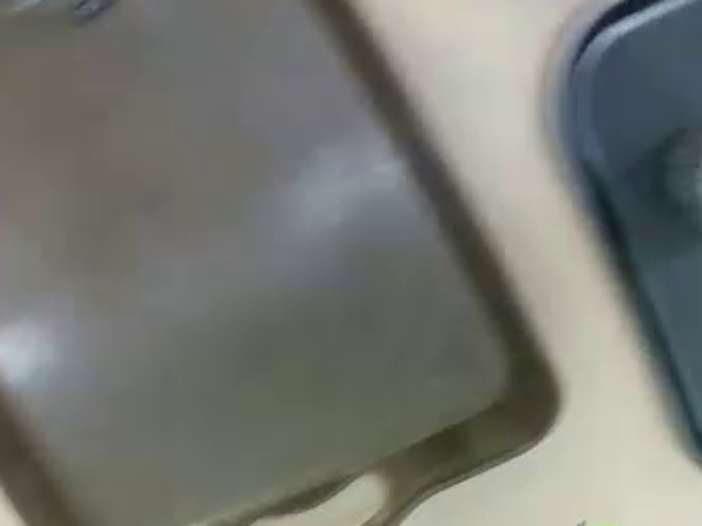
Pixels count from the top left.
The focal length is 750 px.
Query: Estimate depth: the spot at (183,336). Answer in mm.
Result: 362 millimetres.
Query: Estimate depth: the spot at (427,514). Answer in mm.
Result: 377 millimetres.
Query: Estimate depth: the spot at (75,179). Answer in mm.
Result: 349 millimetres.
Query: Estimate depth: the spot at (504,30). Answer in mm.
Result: 331 millimetres.
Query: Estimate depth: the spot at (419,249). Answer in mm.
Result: 349 millimetres.
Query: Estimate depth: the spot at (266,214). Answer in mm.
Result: 349 millimetres.
